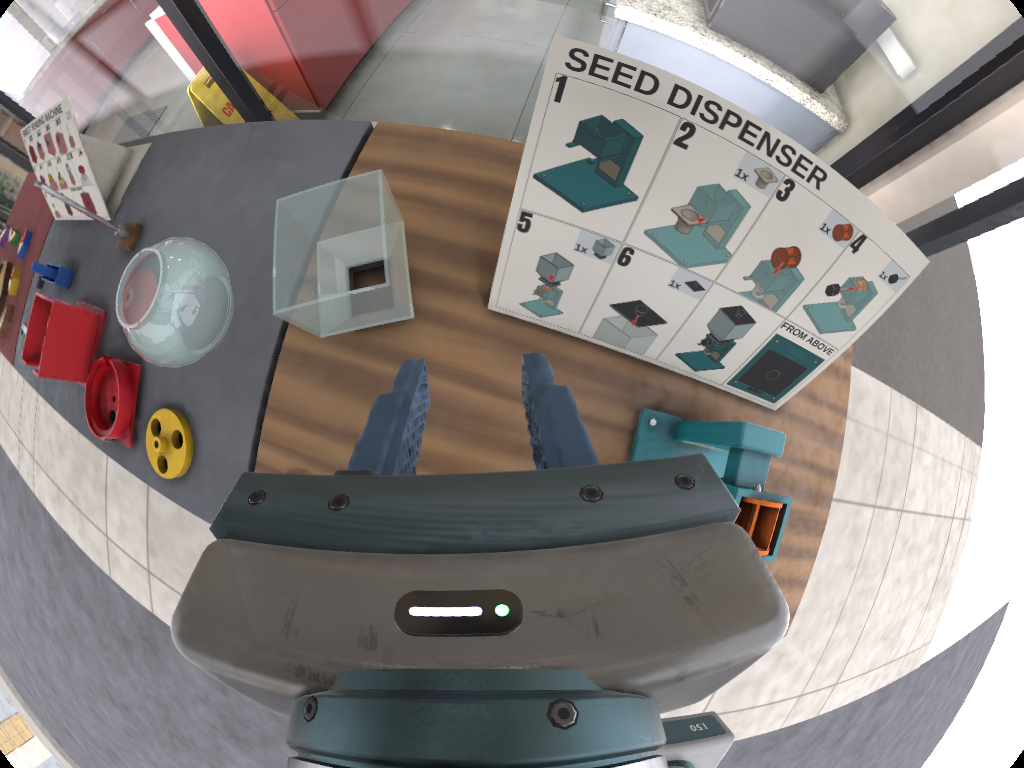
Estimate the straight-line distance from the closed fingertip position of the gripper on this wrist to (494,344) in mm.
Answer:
277

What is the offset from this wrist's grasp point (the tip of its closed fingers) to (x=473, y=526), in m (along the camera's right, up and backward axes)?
(0.009, -0.029, 0.099)

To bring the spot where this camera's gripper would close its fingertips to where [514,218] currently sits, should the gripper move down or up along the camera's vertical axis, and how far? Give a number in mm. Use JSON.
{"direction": "up", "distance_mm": 151}

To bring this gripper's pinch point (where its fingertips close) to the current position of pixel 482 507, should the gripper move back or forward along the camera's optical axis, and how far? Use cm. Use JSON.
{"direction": "back", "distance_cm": 9.5}

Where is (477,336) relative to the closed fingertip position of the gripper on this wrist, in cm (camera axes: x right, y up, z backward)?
(-2.4, 5.2, -27.3)

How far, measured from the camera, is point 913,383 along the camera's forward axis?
1401mm

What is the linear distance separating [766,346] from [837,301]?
10.3 cm

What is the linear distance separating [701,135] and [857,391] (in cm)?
197.2

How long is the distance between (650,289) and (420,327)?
0.854ft

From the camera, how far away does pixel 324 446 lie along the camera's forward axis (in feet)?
1.361

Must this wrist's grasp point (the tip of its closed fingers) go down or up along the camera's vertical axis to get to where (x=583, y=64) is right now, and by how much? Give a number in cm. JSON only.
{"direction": "up", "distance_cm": 23.0}

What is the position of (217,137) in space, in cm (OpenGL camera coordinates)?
(-54.0, 45.2, -44.0)

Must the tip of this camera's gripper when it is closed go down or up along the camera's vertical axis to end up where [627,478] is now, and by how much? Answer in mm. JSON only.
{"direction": "down", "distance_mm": 23}

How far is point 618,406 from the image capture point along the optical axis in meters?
0.439

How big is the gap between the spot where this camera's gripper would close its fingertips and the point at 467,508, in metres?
0.099

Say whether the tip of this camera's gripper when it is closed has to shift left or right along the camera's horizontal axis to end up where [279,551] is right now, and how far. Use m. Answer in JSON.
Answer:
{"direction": "left", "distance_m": 0.027}

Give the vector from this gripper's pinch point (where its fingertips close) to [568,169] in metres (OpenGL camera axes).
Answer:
(0.063, 0.176, -0.117)

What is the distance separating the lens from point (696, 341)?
394mm

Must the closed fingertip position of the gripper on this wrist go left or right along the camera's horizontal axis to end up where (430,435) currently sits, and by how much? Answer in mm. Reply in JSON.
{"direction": "left", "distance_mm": 77}

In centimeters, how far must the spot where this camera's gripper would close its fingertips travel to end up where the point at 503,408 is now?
27.0
